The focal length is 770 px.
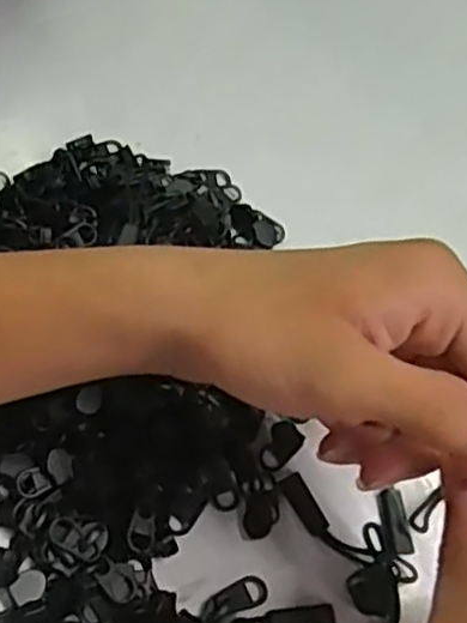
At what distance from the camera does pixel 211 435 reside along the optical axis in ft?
1.024

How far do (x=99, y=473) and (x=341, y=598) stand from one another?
0.100 meters

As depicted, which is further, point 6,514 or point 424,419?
point 6,514

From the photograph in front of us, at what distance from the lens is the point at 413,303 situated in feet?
0.727

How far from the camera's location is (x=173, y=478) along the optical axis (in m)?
0.296

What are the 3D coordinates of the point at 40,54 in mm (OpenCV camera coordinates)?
(-107, -142, 409)

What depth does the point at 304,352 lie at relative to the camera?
8.39 inches

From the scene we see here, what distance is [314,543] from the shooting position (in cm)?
30.7

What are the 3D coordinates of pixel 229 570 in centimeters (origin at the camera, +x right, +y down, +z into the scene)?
(-0.2, 9.6, 29.7)

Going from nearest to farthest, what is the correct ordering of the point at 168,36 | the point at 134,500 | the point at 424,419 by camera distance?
the point at 424,419 → the point at 134,500 → the point at 168,36

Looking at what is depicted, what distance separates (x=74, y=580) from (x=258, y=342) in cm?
12.4

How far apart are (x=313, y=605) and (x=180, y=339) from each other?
5.05 inches

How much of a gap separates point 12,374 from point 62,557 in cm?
7.4

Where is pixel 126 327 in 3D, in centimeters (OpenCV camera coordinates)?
(-3.2, 0.5, 23.0)

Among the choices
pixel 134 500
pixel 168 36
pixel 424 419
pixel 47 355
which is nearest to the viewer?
pixel 424 419

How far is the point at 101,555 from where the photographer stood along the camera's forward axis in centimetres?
27.9

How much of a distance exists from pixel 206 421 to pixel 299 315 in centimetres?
10.8

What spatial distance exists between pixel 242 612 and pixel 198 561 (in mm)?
24

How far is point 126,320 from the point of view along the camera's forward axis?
228 millimetres

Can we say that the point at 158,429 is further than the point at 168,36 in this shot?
No

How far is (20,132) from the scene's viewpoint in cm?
42.3

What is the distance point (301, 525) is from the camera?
309 mm
